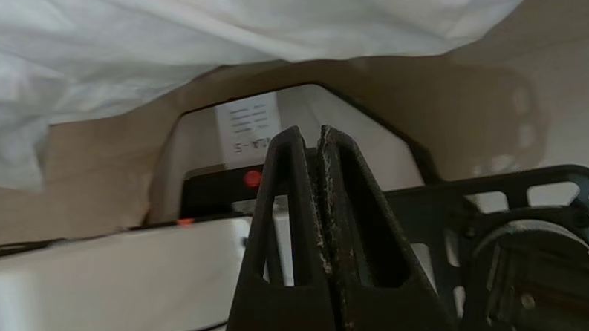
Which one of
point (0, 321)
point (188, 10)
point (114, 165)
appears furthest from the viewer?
point (114, 165)

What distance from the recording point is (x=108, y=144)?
1136 millimetres

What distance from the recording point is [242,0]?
14.38 inches

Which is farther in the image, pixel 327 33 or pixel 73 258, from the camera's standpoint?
pixel 327 33

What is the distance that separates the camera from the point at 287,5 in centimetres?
36.8

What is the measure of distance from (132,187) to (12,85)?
2.145ft

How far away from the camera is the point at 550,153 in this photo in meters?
0.788

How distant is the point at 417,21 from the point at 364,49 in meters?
0.098

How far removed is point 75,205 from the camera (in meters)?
1.208

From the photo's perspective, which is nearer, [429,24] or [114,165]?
[429,24]

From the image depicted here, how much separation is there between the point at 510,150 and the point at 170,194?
563mm

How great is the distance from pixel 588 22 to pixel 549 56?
0.069m

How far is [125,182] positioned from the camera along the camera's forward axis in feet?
3.708

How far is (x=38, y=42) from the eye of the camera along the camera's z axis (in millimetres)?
415

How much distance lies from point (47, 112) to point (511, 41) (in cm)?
69.4

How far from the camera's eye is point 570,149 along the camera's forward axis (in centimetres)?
77.3

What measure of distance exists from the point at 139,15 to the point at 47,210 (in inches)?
41.38

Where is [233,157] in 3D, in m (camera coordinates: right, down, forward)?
(-0.091, -0.012, 0.709)

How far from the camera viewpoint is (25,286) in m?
0.281

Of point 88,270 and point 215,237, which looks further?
point 215,237

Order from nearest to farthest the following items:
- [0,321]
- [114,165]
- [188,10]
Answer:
[0,321] < [188,10] < [114,165]

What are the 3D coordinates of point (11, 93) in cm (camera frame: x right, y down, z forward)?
(-30.0, -7.7, 49.6)

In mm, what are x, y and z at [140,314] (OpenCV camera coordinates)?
(-111, 106, 339)
